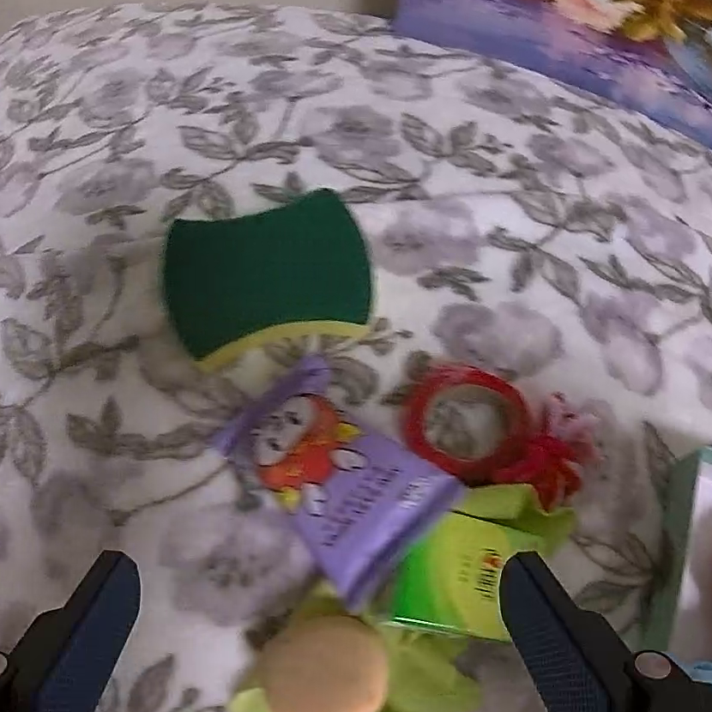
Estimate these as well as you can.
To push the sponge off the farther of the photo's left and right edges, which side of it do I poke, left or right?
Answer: left
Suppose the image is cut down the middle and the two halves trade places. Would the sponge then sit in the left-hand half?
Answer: no
